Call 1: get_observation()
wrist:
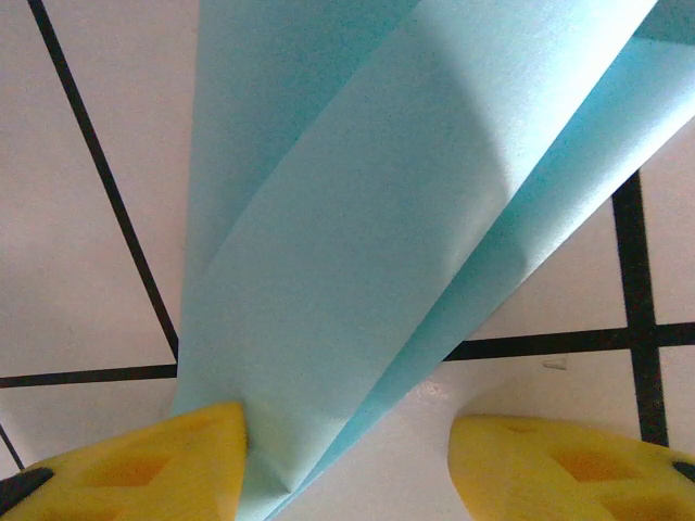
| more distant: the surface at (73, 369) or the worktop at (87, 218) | surface at (73, 369) |
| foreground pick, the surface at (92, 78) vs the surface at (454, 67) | surface at (454, 67) |
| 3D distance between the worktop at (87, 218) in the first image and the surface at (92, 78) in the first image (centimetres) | 3.1 |
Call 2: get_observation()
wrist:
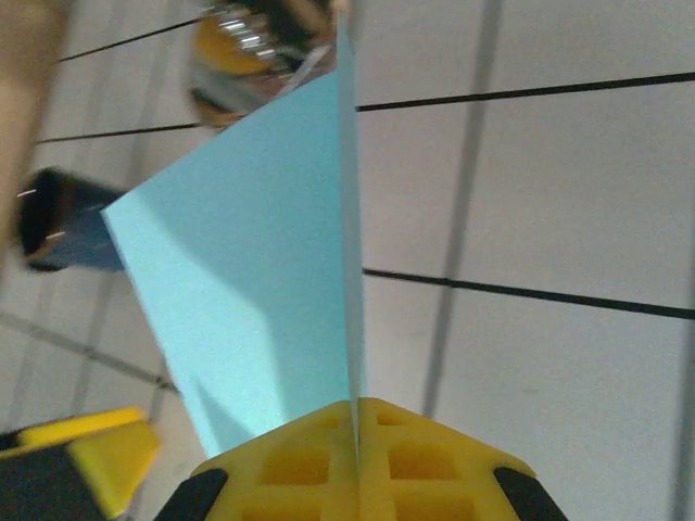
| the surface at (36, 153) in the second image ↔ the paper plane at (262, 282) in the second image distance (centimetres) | 51.8 |
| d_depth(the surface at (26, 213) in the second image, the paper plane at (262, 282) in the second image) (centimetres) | 18.3 |
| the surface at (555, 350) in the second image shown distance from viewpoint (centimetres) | 18.6 |
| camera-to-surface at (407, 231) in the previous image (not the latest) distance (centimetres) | 7.0 |
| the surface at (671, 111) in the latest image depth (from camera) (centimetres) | 18.0 |
